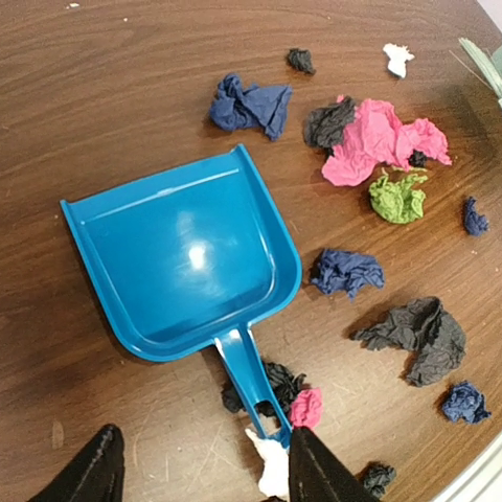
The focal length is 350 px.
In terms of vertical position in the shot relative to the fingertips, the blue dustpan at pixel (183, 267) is further up.
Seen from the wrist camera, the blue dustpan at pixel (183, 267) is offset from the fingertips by 0.014 metres to the left.
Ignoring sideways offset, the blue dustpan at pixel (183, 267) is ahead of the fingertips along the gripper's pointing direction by 0.131 metres.
